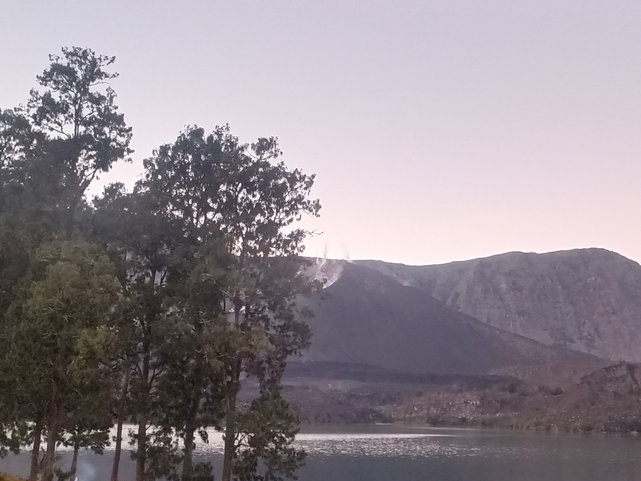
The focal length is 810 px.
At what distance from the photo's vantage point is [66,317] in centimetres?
4219

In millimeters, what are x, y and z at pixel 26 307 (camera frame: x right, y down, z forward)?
(-14322, 3406, 42465)

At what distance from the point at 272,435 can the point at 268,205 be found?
1474 centimetres

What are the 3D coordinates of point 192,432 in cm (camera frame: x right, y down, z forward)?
(-813, 1245, 5357)

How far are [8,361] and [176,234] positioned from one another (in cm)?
1324

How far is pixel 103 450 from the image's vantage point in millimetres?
52971

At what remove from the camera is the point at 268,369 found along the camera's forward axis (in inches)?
2106

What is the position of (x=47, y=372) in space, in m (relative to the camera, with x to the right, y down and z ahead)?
(-13.59, 6.72, 43.05)

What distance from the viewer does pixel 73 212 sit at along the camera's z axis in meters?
53.4

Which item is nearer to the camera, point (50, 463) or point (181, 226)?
point (50, 463)

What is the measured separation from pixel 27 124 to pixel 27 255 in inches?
363

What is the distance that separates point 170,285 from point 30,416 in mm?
11177

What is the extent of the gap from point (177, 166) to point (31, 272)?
1152 cm

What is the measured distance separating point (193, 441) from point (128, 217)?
14.4 m

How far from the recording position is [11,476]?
204ft

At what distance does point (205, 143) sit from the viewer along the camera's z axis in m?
53.9

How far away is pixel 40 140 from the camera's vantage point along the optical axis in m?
54.4

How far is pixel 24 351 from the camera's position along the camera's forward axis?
42.7 meters

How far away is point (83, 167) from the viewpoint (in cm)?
5520

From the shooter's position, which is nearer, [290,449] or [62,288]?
[62,288]

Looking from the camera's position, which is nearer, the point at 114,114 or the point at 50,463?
the point at 50,463
